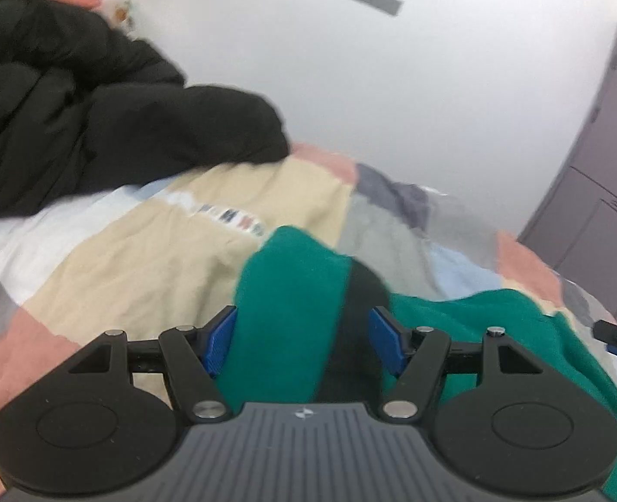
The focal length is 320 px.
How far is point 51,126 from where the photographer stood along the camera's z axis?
25.8 centimetres

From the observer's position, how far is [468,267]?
1.645 feet

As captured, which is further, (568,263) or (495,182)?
(495,182)

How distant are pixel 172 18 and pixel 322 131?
1022mm

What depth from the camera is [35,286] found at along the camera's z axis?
7.77 inches

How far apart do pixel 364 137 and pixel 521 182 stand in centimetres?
94.7

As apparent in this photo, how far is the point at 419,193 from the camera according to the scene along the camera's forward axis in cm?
61.6

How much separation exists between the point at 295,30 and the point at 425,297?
143.6 cm

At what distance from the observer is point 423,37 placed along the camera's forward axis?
124.5cm

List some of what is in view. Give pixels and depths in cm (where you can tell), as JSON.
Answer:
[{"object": "bed", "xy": [142, 247], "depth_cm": 27.8}, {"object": "green garment", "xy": [289, 312]}, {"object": "grey door", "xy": [600, 191]}]

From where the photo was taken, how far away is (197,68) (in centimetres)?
140.0

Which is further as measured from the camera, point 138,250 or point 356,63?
point 356,63

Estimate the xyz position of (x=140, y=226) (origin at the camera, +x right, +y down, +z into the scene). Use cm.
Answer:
(-17.3, -2.4, 30.4)

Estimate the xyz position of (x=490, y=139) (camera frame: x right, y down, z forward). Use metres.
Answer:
(0.953, -0.580, 1.448)

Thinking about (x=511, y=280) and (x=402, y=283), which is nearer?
(x=402, y=283)

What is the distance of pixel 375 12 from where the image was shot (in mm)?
1214

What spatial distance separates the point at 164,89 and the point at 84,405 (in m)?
0.427

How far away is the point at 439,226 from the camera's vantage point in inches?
22.12
